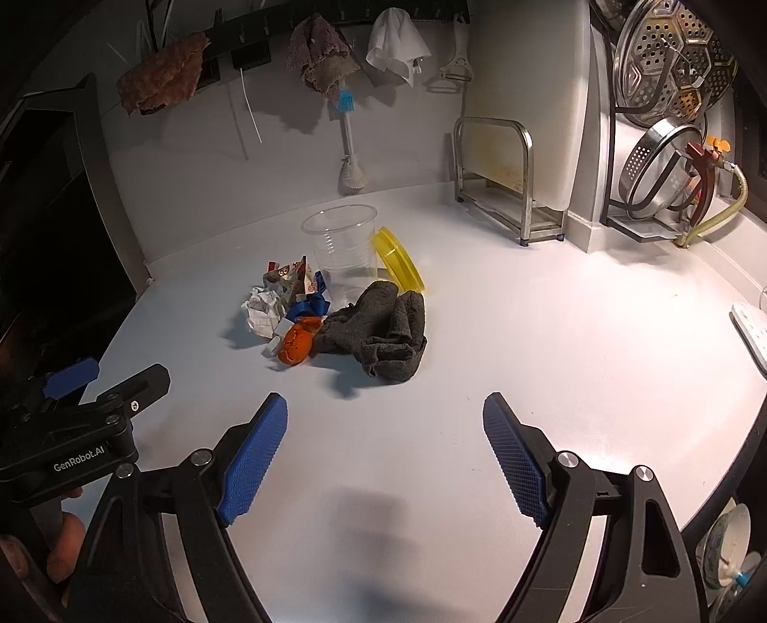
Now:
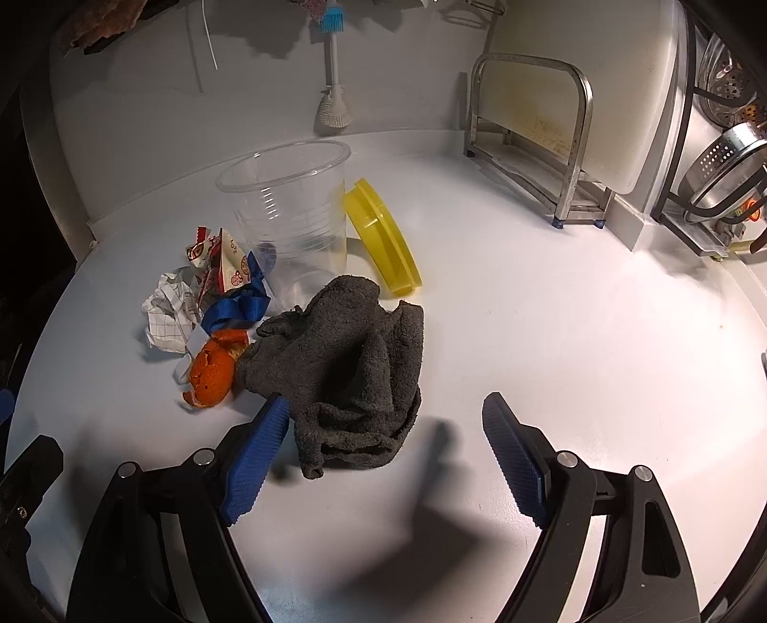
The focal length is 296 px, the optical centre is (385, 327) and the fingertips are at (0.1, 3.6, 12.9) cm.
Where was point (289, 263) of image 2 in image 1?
[338, 285]
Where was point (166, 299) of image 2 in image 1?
[261, 301]
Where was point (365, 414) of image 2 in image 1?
[398, 337]
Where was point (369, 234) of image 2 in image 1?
[391, 259]
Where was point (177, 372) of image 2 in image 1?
[267, 349]
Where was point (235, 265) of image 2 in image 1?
[310, 279]
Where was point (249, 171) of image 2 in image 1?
[317, 222]
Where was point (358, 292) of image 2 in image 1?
[387, 288]
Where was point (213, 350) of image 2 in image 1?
[298, 329]
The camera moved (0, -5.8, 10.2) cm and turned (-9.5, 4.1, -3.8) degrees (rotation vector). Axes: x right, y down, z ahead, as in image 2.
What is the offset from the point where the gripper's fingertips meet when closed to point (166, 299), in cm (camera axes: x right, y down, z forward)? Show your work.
Same point in image 1: (261, 301)
Lens distortion: too large to triangulate
Estimated depth ≈ 14.4 cm
Right of the camera ≈ -13.4 cm
Down from the camera ≈ -1.7 cm
From the fingertips = (right, down, depth) - fingertips = (-13.4, -1.7, 14.4) - (0.1, 3.6, 12.9) = (-13.5, -5.3, 1.5) cm
Between the fingers? no
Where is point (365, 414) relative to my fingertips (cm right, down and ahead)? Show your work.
Same point in image 1: (398, 337)
Lens distortion: small
Without the rotation = (398, 337) rotated by (9.5, -4.1, 3.8) degrees = (378, 288)
Shift in y = 288 - 414 = -126 px
Pixels from centre = 288 - 327 = -39 px
Depth = (focal length × move down - pixels from centre × move ahead) / shift = (296 × (-5.8) - (-39) × 10.2) / (-126) = (-1716.8 - (-397.8)) / (-126) = -1319 / (-126) = 10.5 cm
Right of the camera = (x - centre x) × depth / focal length = (365 - 385) × 10.5 / 296 = -0.7 cm
Down from the camera = (y - centre y) × depth / focal length = (414 - 327) × 10.5 / 296 = 3.1 cm
From the fingertips = (right, down, depth) - fingertips = (-0.7, 3.1, 10.5) - (0.1, 3.6, 12.9) = (-0.8, -0.5, -2.4) cm
Between the fingers? maybe
